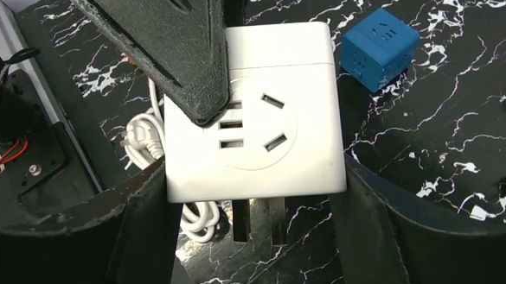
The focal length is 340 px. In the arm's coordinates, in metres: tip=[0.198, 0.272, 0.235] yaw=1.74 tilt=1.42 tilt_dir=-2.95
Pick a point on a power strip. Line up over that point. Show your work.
Power strip: at (275, 145)
Going straight down, the gripper lands at: (256, 156)
Gap right in the picture: about 0.013 m
Gap up in the picture: about -0.012 m (measured in the arm's xy plane; from this camera angle, the point appears above the landing spot)
Picture right, in the arm's axes = (cos(yaw), sin(yaw)) = (cos(1.74), sin(1.74)) = (-0.168, 0.986)
Picture up, in the arm's axes = (-sin(yaw), cos(yaw)) = (-0.986, -0.168)
Move = gap right * picture right + gap up * picture up = 0.013 * (-0.168, 0.986) + (-0.012) * (-0.986, -0.168) = (0.010, 0.015) m
New position = tip + move = (0.198, 0.272) + (0.010, 0.015) = (0.208, 0.287) m
Distance to move = sqrt(0.010^2 + 0.015^2) = 0.018 m
Lined up before moving (within 0.02 m)? 0.018 < 0.02, so yes
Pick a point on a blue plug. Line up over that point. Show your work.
Blue plug: at (379, 47)
Going straight down, the gripper lands at: (256, 156)
Gap right in the picture: about 0.104 m
Gap up in the picture: about 0.183 m
Picture right, in the arm's axes = (cos(yaw), sin(yaw)) = (cos(1.74), sin(1.74)) = (-0.168, 0.986)
Picture up, in the arm's axes = (-sin(yaw), cos(yaw)) = (-0.986, -0.168)
Move = gap right * picture right + gap up * picture up = 0.104 * (-0.168, 0.986) + 0.183 * (-0.986, -0.168) = (-0.198, 0.072) m
New position = tip + move = (0.198, 0.272) + (-0.198, 0.072) = (0.000, 0.344) m
Distance to move = sqrt((-0.198)^2 + 0.072^2) = 0.211 m
Lined up before moving (within 0.02 m)? 0.211 >= 0.02, so no
